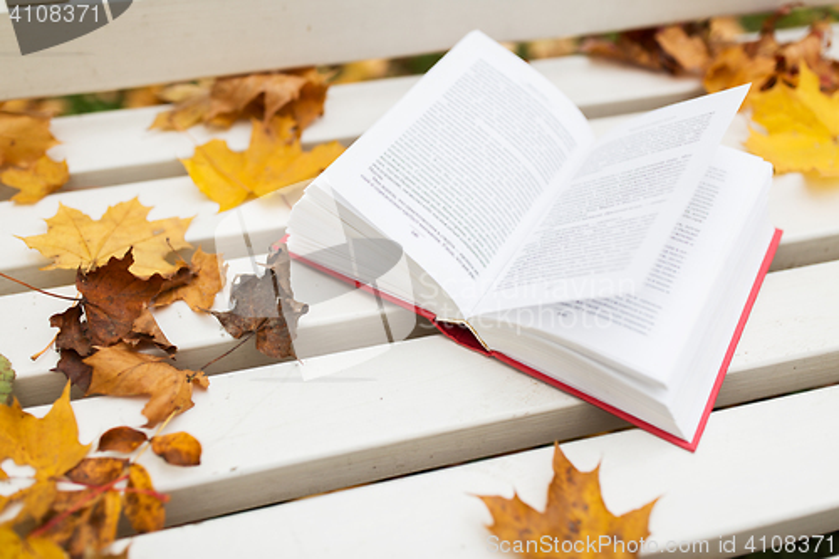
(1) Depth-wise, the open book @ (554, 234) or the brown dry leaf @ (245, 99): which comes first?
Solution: the open book
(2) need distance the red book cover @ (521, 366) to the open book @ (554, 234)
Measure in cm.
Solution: 7 centimetres
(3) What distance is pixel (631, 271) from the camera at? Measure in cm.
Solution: 34 centimetres
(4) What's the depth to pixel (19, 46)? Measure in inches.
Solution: 20 inches
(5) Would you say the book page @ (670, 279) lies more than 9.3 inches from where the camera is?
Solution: yes
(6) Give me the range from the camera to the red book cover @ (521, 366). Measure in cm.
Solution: 39 centimetres
